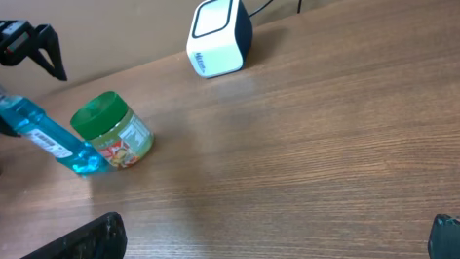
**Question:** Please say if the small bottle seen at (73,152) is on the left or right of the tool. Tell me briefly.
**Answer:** The lateral correction needed for the small bottle seen at (73,152) is to the left.

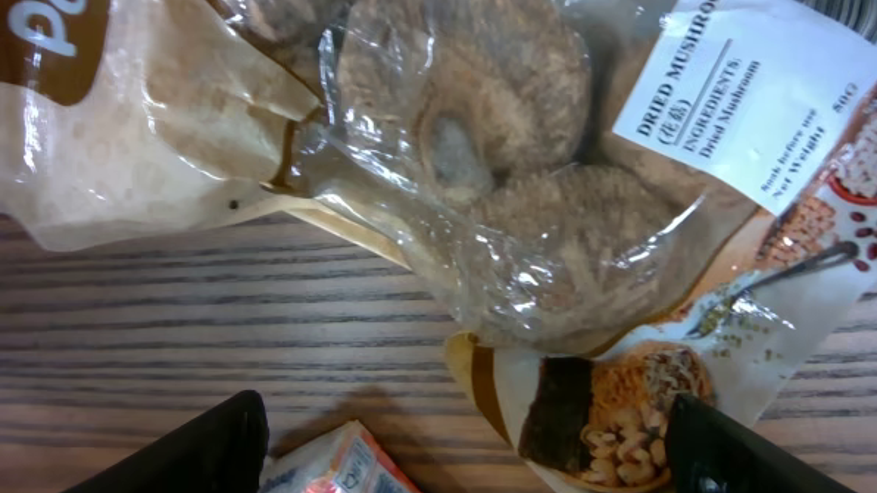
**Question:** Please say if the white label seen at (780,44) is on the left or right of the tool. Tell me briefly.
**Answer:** The lateral correction needed for the white label seen at (780,44) is to the right.

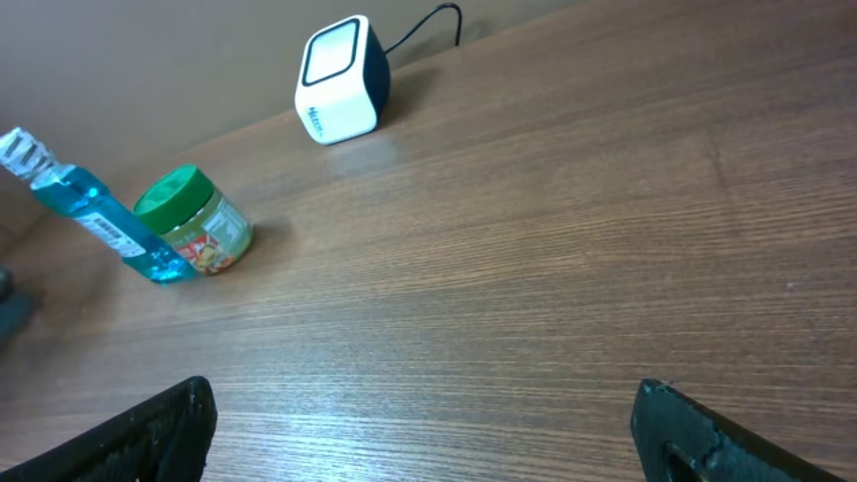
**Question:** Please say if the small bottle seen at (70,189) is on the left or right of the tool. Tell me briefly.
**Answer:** The lateral correction needed for the small bottle seen at (70,189) is to the left.

